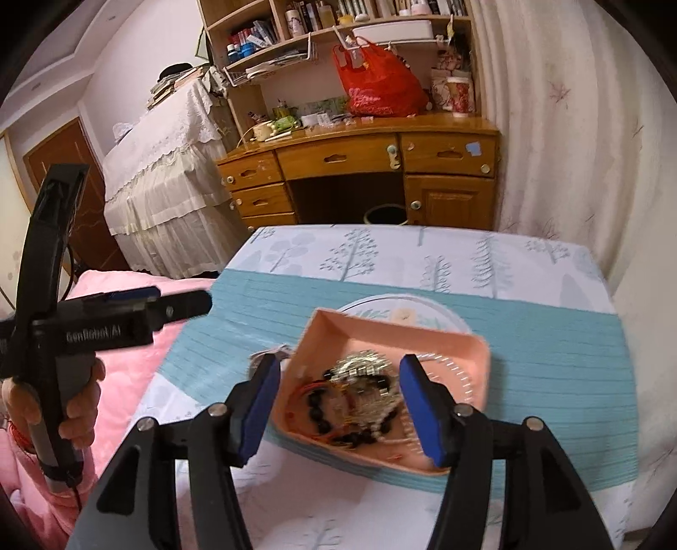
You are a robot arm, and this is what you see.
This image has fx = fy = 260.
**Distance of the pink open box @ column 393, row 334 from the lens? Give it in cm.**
25.0 cm.

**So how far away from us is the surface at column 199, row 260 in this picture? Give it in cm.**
Looks like 142.1 cm.

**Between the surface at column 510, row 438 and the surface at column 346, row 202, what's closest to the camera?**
The closer one is the surface at column 510, row 438.

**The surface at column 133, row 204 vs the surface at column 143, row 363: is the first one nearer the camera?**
No

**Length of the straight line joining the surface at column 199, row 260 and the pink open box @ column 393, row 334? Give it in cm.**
Just about 150.8 cm.

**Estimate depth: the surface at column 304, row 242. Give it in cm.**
Its depth is about 45.1 cm.

